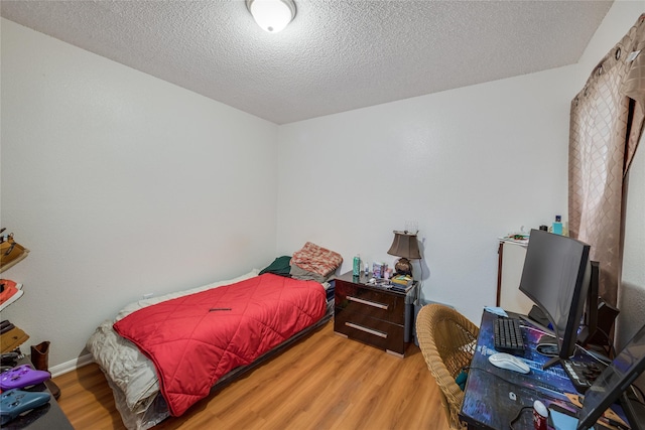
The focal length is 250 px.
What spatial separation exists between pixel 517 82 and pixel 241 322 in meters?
3.13

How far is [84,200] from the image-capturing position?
6.77 feet

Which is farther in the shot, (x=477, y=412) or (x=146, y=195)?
(x=146, y=195)

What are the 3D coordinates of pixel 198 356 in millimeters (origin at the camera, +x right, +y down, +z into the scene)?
(-831, 948, 1685)

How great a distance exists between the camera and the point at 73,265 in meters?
2.02

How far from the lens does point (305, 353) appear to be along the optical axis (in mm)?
2367

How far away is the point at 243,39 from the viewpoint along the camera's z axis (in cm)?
181

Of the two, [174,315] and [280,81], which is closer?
[174,315]

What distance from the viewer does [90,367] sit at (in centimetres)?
211

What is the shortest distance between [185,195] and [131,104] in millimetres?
943

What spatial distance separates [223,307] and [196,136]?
1.85m

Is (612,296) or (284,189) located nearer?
(612,296)

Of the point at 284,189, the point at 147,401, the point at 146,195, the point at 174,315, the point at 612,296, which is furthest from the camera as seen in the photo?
the point at 284,189

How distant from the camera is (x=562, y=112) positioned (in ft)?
6.78

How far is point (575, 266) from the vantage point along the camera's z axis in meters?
0.96

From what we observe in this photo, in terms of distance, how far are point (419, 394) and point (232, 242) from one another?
98.3 inches

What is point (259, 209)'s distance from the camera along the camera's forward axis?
3551 mm

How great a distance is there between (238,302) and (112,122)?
75.3 inches

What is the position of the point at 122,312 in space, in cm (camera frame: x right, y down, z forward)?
(-172, 84, 217)

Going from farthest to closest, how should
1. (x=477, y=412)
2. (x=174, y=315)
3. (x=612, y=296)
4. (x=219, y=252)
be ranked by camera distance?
(x=219, y=252), (x=174, y=315), (x=612, y=296), (x=477, y=412)

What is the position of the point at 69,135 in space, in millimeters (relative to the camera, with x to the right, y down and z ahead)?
(-1987, -624, 1979)

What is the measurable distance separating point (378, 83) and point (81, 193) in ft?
9.03

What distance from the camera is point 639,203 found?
111 centimetres
